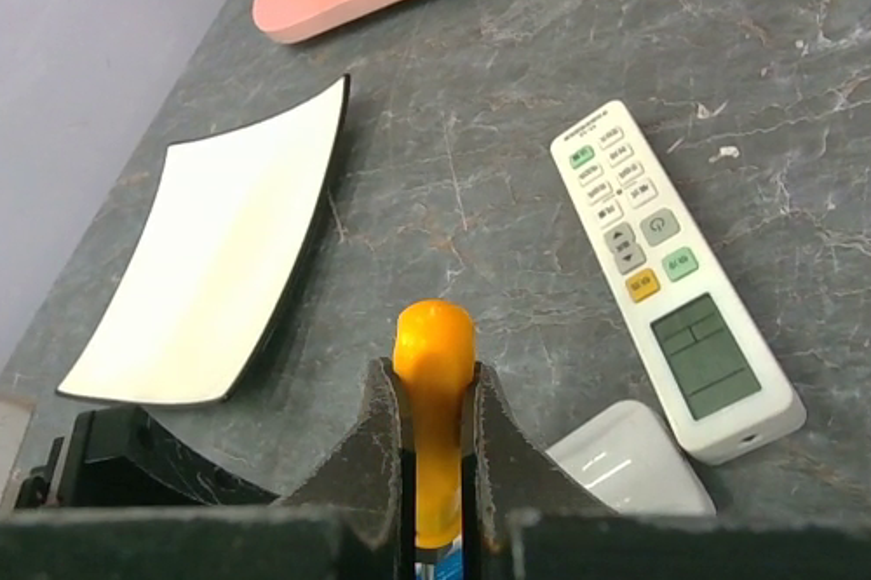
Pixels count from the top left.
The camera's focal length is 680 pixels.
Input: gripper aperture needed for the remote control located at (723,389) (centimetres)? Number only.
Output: 3.5
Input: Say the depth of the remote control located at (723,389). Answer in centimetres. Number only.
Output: 20.0
